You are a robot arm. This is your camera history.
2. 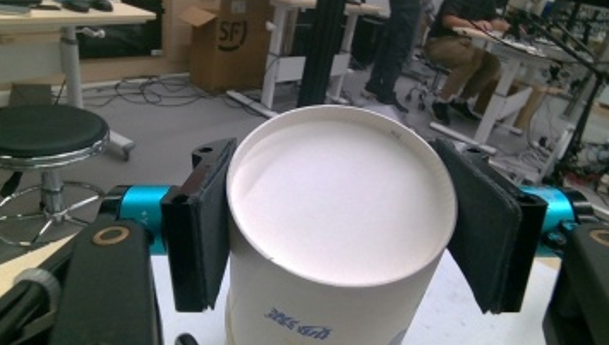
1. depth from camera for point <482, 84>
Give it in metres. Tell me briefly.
2.86 metres or so.
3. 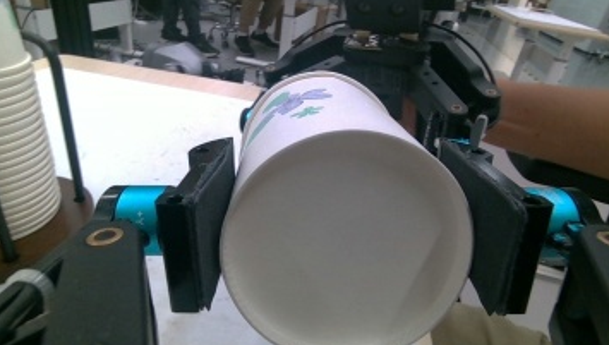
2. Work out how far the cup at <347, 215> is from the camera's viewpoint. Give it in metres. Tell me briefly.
About 0.08 metres from the camera.
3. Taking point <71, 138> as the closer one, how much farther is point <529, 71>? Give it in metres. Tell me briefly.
Approximately 2.93 metres.
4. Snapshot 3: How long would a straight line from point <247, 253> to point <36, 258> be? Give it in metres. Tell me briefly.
Straight line: 0.22 metres.
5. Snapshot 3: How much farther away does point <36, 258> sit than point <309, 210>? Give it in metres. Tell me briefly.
Looks like 0.15 metres.
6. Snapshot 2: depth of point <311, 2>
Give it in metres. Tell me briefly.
2.03 metres or so.
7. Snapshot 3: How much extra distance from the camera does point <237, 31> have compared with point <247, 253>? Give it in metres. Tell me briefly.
Around 3.00 metres deeper.
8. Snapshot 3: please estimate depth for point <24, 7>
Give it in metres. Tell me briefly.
The depth is 1.78 metres.
